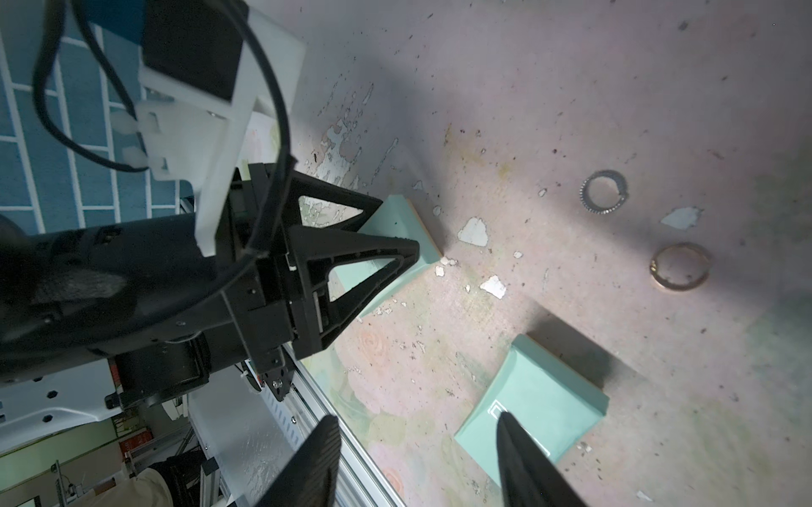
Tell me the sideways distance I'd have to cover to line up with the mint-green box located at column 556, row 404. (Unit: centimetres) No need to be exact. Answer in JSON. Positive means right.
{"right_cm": 7}
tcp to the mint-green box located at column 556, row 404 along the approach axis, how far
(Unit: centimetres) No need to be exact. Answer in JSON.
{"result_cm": 4}
